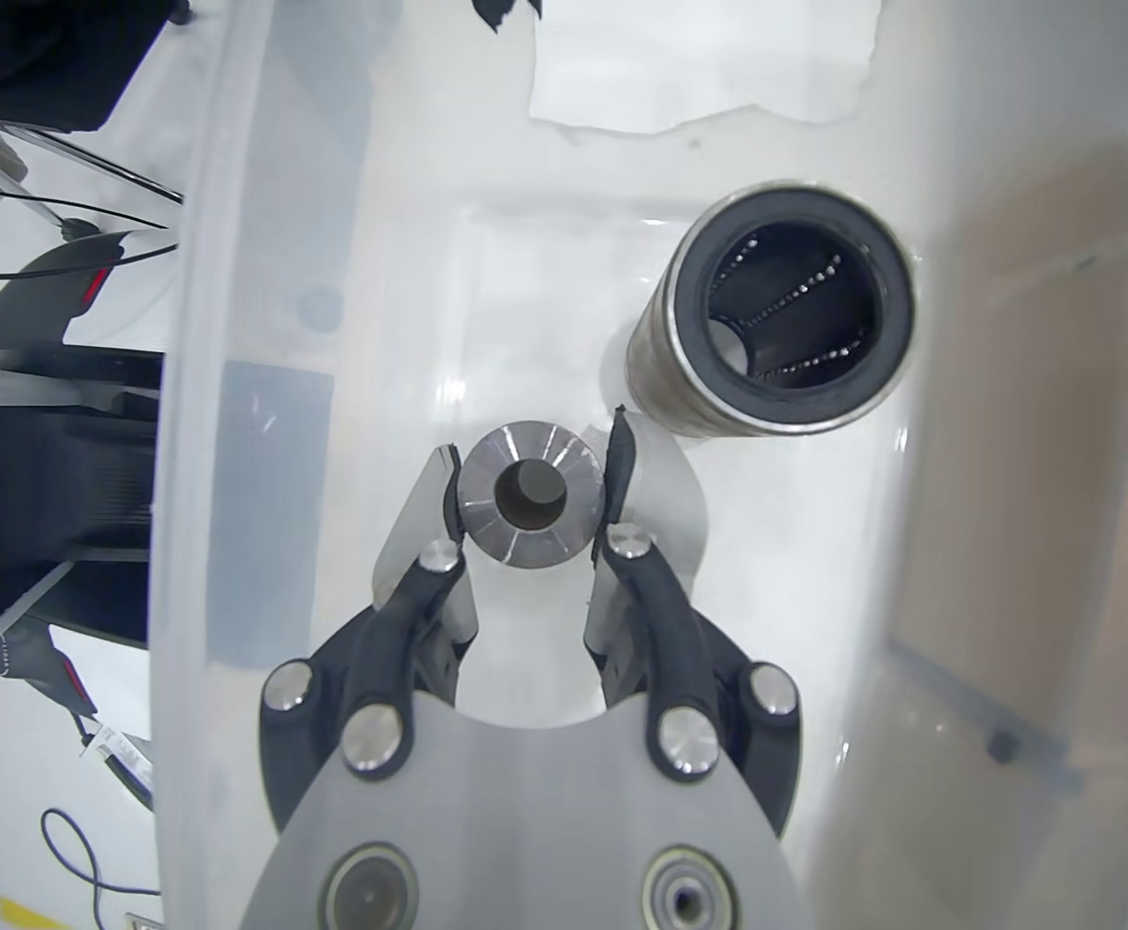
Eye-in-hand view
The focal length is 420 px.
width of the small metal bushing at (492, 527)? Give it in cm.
3.7 centimeters

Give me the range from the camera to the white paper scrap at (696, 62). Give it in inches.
5.8 inches

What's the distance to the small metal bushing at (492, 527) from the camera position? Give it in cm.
10.5 centimeters

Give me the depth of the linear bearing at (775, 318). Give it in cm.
11.9 centimeters

